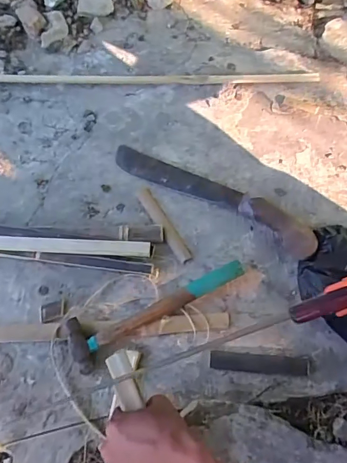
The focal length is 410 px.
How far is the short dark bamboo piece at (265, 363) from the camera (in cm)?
59.8
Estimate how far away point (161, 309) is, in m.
0.60
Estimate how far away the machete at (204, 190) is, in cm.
72.4
